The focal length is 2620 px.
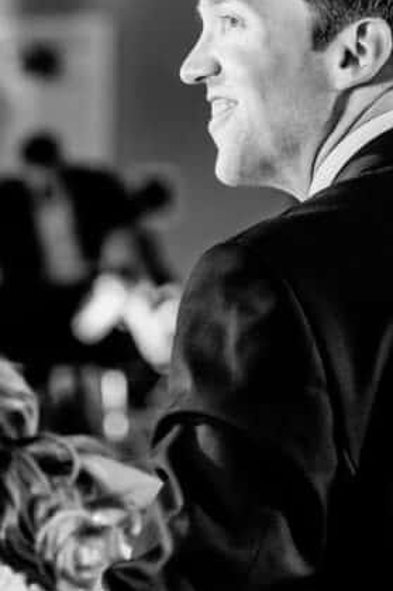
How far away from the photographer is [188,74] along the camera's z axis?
5.89 ft

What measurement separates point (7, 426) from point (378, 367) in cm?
127

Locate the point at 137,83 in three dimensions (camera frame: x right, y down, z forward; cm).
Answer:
(-28, -101, 1263)

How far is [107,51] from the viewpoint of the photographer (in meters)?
12.8

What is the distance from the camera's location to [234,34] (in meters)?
1.76

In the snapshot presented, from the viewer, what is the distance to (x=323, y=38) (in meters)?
1.74

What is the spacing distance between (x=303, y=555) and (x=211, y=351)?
0.14 metres

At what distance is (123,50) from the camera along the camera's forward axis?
12.7 meters

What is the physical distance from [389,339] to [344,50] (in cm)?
21

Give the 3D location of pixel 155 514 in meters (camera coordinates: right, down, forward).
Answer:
(-0.02, 0.13, 1.60)

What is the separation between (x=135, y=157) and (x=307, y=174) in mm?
10916

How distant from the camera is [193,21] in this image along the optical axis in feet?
40.4

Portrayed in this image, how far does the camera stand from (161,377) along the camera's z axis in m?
8.32

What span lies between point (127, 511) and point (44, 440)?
12 centimetres

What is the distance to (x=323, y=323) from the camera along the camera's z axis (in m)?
1.62

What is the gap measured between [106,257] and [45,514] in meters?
6.30

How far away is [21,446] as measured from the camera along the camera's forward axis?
2.85 metres

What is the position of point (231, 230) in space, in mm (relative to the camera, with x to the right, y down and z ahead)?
(159, -293, 11973)
